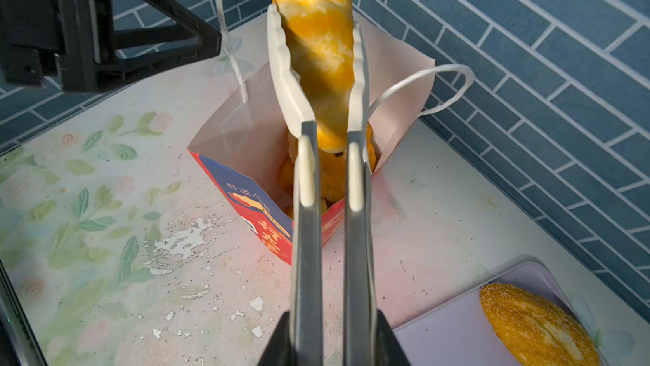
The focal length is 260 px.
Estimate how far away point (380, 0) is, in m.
0.489
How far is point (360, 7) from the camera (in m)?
0.534
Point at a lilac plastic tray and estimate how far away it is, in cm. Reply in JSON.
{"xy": [460, 358], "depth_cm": 39.5}
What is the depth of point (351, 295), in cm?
7.1
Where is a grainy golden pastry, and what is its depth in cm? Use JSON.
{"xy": [548, 342], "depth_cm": 35.7}
